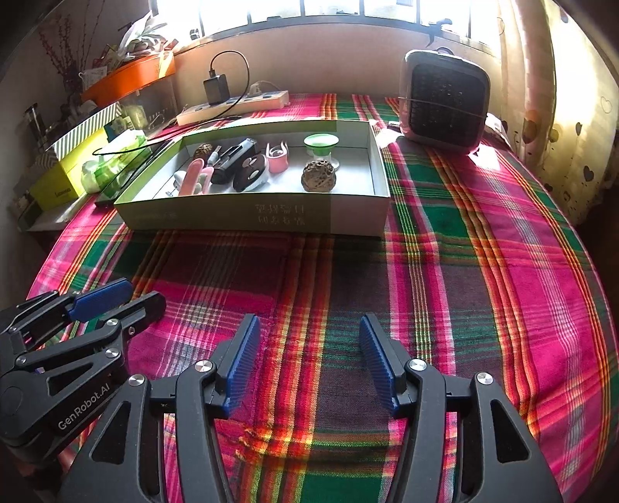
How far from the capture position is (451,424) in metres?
0.085

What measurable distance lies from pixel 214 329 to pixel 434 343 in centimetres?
12.9

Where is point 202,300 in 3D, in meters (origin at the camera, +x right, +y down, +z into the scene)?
(-0.069, 0.027, 0.144)

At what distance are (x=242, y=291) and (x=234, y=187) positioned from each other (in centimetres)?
10.8

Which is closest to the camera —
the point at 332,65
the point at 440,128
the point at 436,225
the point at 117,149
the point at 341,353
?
the point at 341,353

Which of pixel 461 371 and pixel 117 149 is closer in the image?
pixel 461 371

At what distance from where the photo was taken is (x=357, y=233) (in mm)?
164

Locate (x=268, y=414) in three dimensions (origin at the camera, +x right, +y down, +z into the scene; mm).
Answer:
(-19, 77, 100)

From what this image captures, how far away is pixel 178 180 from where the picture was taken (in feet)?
0.671

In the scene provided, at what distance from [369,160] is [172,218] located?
0.202m

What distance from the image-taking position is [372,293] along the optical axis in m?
0.140

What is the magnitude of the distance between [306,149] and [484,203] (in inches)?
8.09

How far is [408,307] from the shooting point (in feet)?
0.432

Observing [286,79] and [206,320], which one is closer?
[206,320]

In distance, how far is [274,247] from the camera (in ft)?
0.552

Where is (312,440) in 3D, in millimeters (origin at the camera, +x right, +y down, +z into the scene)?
(2, 86, 90)

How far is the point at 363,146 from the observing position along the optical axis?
0.248m

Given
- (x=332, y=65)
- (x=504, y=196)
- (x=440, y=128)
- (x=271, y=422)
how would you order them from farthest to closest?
1. (x=332, y=65)
2. (x=440, y=128)
3. (x=504, y=196)
4. (x=271, y=422)

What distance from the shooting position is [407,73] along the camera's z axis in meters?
0.203

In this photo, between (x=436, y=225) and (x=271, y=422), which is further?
(x=436, y=225)

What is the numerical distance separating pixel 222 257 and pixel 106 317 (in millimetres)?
93

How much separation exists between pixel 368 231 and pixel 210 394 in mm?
137

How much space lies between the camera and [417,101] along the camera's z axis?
21.8 centimetres
